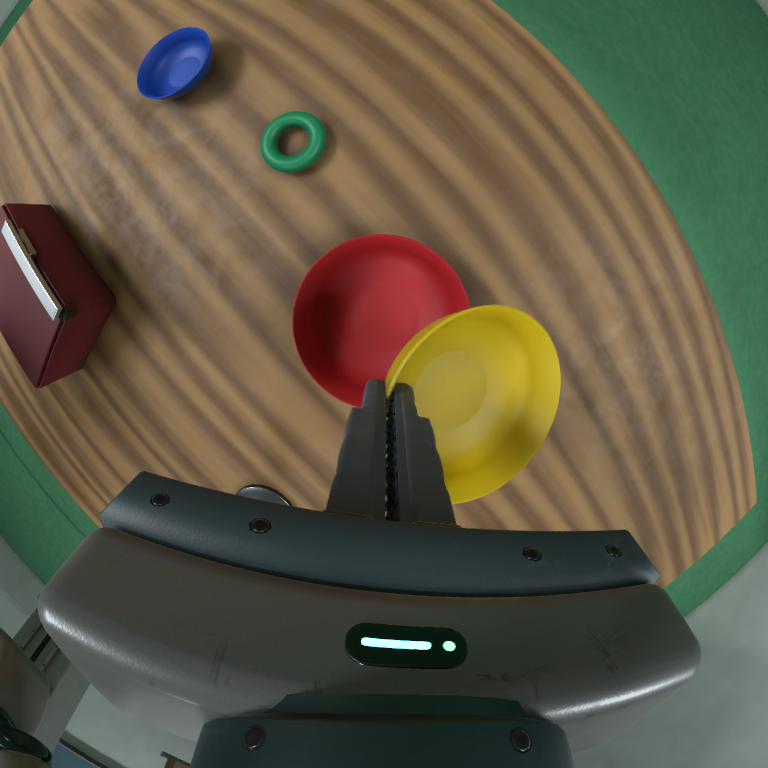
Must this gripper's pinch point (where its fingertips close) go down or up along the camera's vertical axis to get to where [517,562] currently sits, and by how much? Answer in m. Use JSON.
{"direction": "down", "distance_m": 0.028}

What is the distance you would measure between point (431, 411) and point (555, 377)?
0.284 ft

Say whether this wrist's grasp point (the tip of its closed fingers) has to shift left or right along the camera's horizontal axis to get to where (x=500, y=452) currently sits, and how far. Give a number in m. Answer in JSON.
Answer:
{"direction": "right", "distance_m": 0.082}

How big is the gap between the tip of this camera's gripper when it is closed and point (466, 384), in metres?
0.066

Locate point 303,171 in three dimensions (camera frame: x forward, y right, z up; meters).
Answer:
(0.322, -0.082, 0.216)

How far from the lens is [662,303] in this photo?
34.5cm

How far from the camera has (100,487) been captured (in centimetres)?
46.7

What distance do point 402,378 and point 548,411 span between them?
0.345 ft

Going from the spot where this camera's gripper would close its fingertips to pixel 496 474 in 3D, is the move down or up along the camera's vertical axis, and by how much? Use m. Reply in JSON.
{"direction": "down", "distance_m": 0.054}

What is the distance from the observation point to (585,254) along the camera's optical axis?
13.20 inches

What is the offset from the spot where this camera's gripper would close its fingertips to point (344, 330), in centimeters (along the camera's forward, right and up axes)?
(15.6, -4.2, 6.4)

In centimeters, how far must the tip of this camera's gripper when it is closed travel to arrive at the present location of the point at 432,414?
4.8

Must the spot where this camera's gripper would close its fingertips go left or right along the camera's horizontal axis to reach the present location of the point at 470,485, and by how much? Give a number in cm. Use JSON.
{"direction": "right", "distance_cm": 5.7}

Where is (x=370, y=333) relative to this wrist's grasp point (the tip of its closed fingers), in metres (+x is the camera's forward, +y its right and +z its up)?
(0.158, -0.015, 0.061)

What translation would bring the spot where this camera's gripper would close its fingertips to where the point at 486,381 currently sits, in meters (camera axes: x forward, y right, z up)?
(0.041, 0.070, 0.011)

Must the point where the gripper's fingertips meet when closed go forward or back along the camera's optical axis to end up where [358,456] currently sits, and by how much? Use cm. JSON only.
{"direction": "back", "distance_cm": 8.7}

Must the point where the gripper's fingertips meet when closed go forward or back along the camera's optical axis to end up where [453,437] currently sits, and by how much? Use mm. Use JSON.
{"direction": "forward", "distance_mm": 45}

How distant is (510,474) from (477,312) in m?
0.117

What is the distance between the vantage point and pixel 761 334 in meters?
1.118

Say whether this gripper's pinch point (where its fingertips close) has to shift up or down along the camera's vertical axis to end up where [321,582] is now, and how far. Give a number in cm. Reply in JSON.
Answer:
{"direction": "down", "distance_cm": 2.6}
